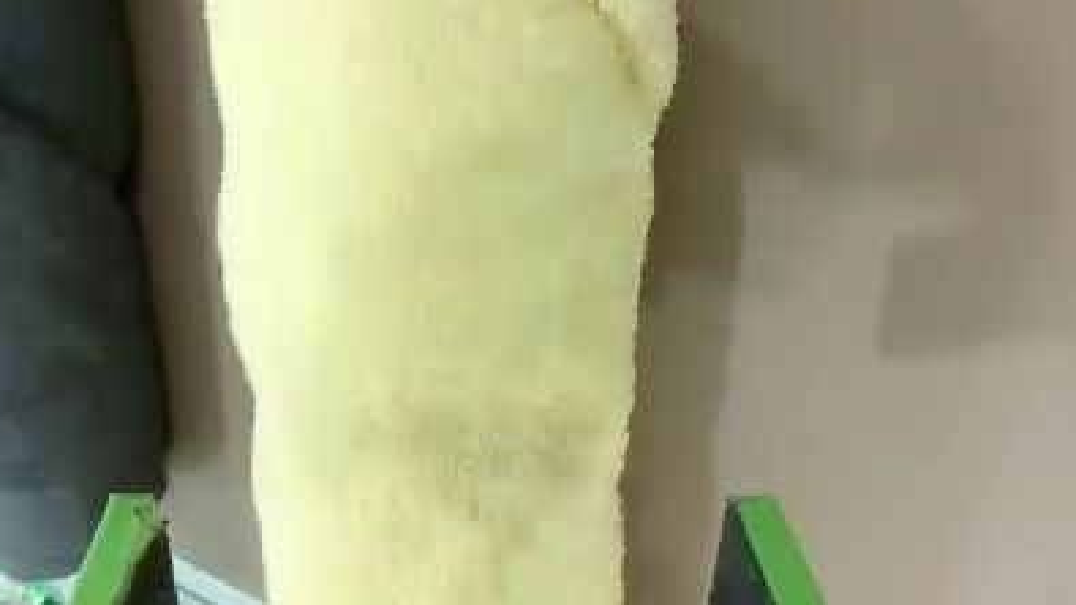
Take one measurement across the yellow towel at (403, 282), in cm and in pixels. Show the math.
True span ≈ 6.9 cm
Endpoints: (225, 286), (642, 278)
Span in pixels = √((642 − 225)² + (286 − 278)²) = 417 px
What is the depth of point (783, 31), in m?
0.171
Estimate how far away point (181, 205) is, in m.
0.272
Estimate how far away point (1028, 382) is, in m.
0.168
